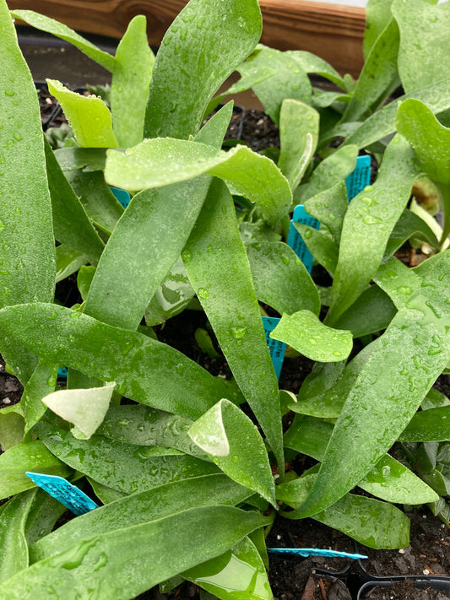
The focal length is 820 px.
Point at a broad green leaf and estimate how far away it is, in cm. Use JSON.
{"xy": [235, 310], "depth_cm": 53.3}
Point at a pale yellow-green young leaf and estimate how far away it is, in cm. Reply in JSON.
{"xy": [235, 447], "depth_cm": 49.9}
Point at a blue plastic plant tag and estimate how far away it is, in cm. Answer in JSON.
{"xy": [313, 553], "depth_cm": 54.8}
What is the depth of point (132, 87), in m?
0.68
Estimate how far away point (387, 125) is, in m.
0.70
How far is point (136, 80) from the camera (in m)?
0.68
